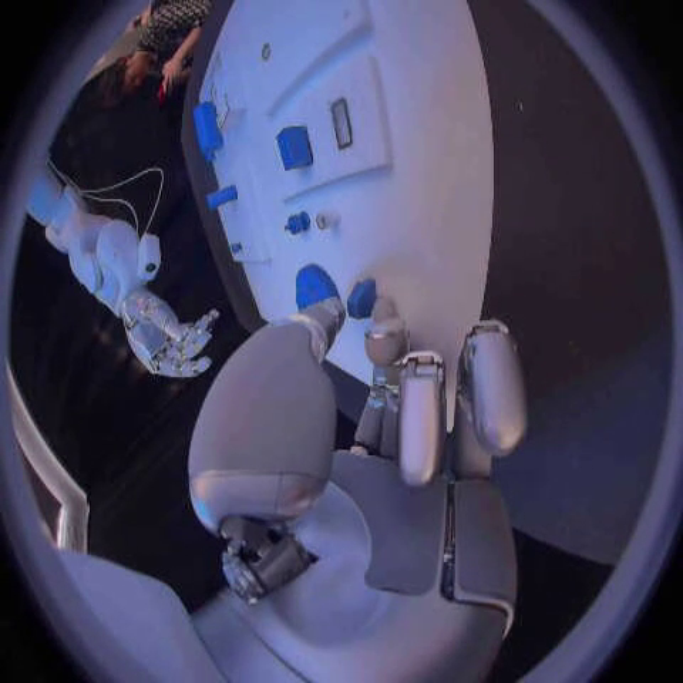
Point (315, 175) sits 117 millimeters from the camera.
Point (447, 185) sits 73 millimeters from the camera.
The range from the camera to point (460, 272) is 90 millimeters.
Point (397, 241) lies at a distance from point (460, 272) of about 40 millimeters.
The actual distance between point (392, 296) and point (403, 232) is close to 39 millimeters.
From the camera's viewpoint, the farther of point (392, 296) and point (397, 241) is point (392, 296).
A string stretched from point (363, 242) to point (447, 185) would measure 65 millimeters.
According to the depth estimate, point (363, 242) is 127 millimeters from the camera.
